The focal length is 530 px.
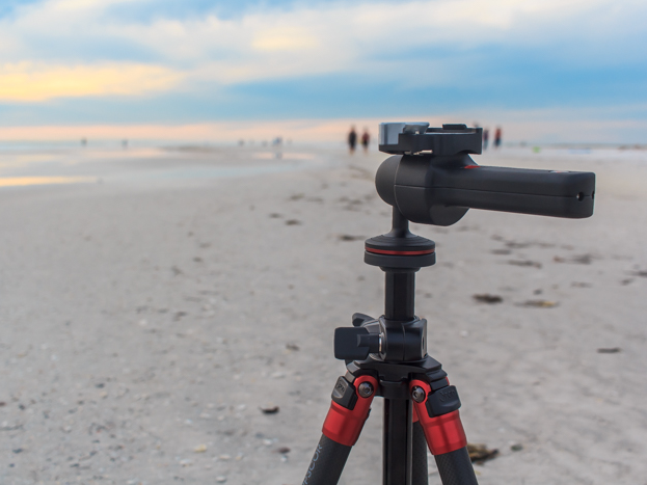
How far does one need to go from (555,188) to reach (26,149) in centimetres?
6083

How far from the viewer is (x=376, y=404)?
2917mm

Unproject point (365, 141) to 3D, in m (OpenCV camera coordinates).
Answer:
(2.62, -6.35, 33.62)

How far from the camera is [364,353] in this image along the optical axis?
1.33 meters

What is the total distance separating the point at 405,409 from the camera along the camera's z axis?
4.64ft

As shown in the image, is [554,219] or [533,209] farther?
[554,219]

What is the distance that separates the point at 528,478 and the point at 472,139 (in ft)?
5.44

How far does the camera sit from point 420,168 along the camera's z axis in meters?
1.23

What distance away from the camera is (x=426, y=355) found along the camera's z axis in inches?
55.7

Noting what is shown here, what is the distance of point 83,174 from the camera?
15.8m

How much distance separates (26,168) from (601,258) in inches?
770

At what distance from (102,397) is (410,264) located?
7.32 ft

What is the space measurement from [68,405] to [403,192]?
7.63 ft

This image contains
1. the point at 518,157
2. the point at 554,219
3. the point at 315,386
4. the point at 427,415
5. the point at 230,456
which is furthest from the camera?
the point at 518,157

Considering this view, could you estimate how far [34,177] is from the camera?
15.1 metres

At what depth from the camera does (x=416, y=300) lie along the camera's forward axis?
174 inches

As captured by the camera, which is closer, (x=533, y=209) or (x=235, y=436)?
(x=533, y=209)

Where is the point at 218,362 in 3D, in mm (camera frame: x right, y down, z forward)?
(-649, 745, 3280)

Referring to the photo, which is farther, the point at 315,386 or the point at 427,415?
the point at 315,386

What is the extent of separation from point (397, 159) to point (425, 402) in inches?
23.8

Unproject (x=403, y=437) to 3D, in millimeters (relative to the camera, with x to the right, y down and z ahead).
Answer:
(214, 522, 1429)

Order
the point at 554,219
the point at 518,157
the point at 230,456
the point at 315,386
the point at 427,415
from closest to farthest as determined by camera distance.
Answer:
the point at 427,415
the point at 230,456
the point at 315,386
the point at 554,219
the point at 518,157

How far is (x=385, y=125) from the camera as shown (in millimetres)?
1325
